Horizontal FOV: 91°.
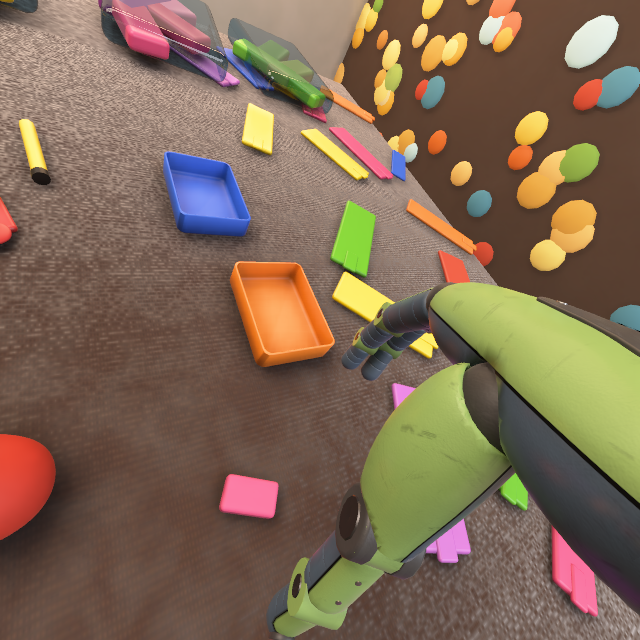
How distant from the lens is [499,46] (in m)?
1.033

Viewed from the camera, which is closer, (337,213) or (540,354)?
(540,354)

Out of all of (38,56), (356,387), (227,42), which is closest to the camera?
(356,387)

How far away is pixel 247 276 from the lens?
0.437 metres

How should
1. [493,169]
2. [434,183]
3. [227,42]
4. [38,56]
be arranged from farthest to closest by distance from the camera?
[434,183] > [493,169] > [227,42] > [38,56]

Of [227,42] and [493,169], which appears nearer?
[227,42]

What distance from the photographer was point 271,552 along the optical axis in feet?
0.908

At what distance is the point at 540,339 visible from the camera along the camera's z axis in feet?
0.218

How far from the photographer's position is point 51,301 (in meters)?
0.314

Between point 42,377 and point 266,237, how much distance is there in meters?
0.339

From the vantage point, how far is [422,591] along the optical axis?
1.027 ft

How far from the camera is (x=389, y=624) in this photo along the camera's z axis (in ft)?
0.935

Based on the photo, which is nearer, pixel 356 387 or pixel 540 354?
pixel 540 354

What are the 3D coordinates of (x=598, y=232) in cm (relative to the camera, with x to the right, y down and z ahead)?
(77.7, -24.4, 87.4)

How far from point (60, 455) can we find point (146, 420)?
6.4 cm

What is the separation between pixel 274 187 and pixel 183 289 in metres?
0.319

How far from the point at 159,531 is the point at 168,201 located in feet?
1.361

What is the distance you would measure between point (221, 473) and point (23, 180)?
417 millimetres

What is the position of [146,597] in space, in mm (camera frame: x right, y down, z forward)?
(-127, 203, 229)

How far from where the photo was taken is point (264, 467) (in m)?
0.314

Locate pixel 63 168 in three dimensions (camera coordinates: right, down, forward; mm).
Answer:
(-338, -200, 413)

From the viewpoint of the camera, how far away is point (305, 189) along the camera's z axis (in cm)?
65.3

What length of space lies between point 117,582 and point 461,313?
0.985ft
